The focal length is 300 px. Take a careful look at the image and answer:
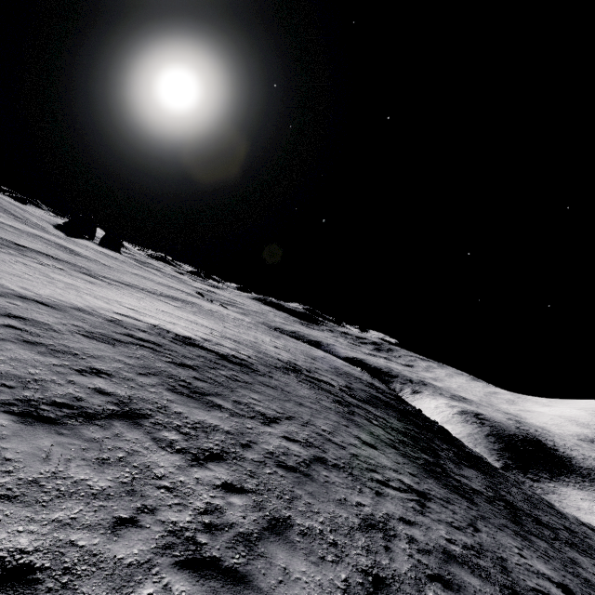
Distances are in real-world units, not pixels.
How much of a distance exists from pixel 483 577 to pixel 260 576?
7.48m

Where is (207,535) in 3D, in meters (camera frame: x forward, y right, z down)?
(4.80, -1.45, 3.84)

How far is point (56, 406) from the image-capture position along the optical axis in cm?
617

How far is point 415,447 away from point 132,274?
138 feet

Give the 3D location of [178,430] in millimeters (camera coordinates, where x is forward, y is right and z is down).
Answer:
(7383, -2965, 3311)

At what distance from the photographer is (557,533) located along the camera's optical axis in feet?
61.9

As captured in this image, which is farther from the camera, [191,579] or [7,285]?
[7,285]

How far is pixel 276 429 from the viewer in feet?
34.2

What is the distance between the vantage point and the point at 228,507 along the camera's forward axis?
5.63 m

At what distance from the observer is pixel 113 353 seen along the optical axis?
33.3 feet

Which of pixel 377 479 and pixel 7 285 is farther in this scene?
pixel 7 285

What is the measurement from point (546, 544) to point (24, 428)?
74.0 feet

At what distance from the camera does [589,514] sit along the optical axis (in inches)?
2167

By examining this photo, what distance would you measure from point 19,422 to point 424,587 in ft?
28.3

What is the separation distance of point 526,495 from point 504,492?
5562 mm

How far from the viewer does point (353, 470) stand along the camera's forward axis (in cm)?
1031

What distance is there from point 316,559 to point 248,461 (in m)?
2.67

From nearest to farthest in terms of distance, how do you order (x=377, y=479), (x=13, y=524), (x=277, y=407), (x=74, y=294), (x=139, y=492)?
(x=13, y=524) → (x=139, y=492) → (x=377, y=479) → (x=277, y=407) → (x=74, y=294)

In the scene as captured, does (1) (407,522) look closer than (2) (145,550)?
No

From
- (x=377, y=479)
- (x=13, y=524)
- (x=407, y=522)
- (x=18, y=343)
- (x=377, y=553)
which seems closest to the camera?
(x=13, y=524)

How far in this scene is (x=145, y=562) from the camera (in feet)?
12.9

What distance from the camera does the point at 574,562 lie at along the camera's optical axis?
14875 mm

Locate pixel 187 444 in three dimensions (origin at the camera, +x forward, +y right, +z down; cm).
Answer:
(700, -259, 347)
